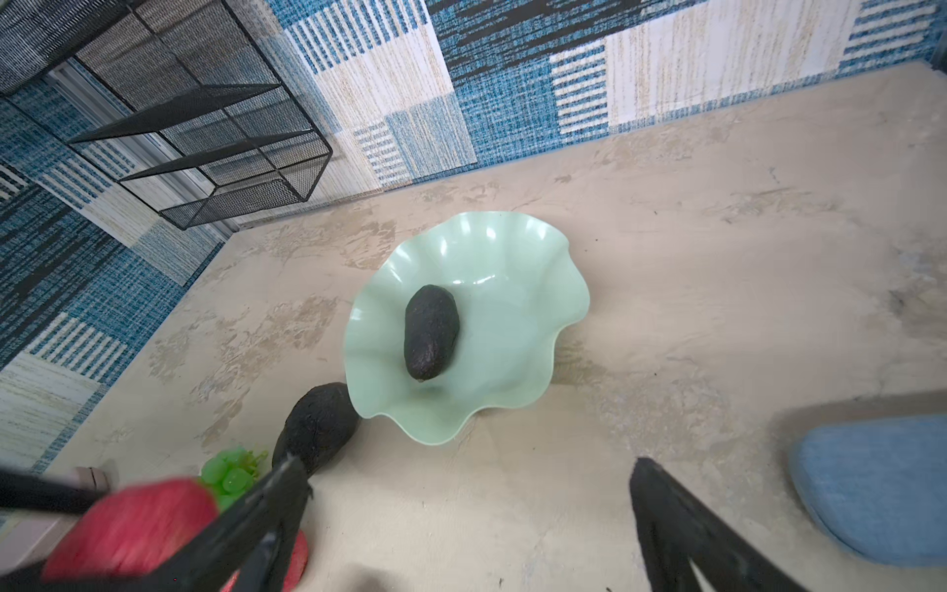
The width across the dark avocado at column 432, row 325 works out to 5.1 centimetres.
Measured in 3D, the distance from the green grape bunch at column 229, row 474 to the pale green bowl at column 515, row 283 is 31.2 centimetres.
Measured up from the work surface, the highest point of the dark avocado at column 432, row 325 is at 5.3 centimetres.
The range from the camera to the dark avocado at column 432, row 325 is 31.0 centimetres.
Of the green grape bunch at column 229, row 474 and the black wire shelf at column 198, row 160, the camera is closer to the green grape bunch.
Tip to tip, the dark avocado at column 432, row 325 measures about 8.6 centimetres.
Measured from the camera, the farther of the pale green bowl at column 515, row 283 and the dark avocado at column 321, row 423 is the pale green bowl.
